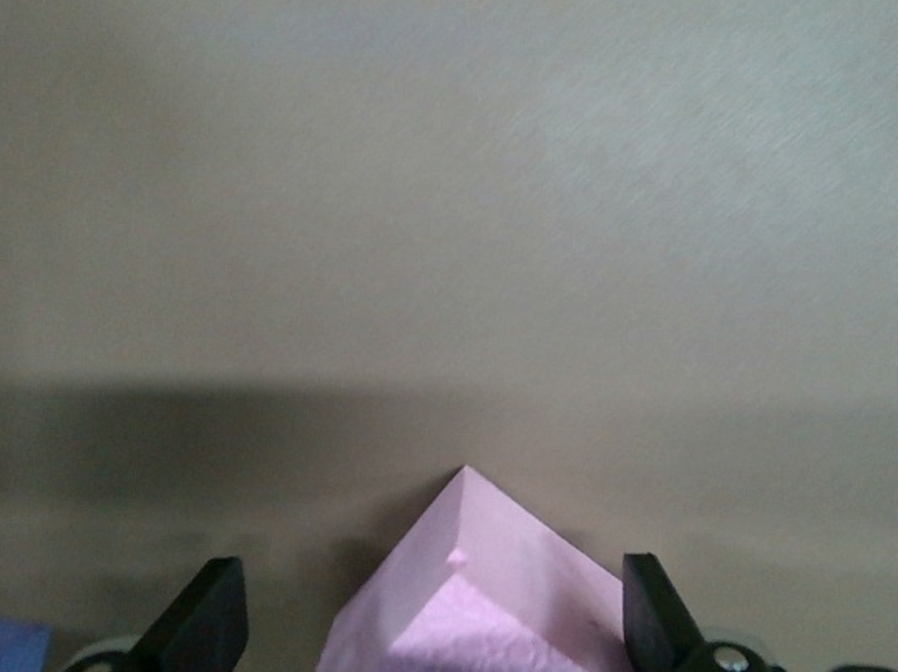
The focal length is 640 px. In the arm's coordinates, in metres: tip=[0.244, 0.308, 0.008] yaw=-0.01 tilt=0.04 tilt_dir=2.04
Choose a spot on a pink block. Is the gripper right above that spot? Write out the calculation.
Pink block: pixel (485, 623)
Spot straight below the gripper: (434, 564)
Offset right in the image ≈ 0.013 m
Offset up in the image ≈ 0.011 m (measured parallel to the ground, though from here the point appears below the landing spot)
Image right, in the arm's axes = (cos(yaw), sin(yaw)) = (cos(-0.01), sin(-0.01)) = (1.000, -0.010)
Image up, in the arm's axes = (-sin(yaw), cos(yaw)) = (0.010, 1.000)
Move = offset right * image right + offset up * image up = 0.013 * (1.000, -0.010) + 0.011 * (0.010, 1.000) = (0.013, 0.011) m
New position = tip + move = (0.244, 0.308) + (0.013, 0.011) = (0.257, 0.319) m
Distance to move = sqrt(0.013^2 + 0.011^2) = 0.017 m
Lined up (within 0.02 m)? 0.017 < 0.02, so yes
